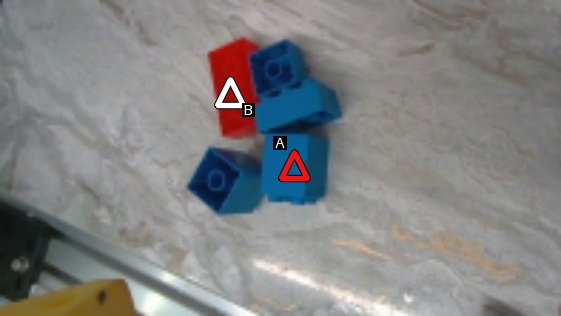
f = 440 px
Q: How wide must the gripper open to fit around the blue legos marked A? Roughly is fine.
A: 42mm
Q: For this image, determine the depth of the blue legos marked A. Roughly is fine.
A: 266mm
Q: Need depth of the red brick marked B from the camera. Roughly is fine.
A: 302mm
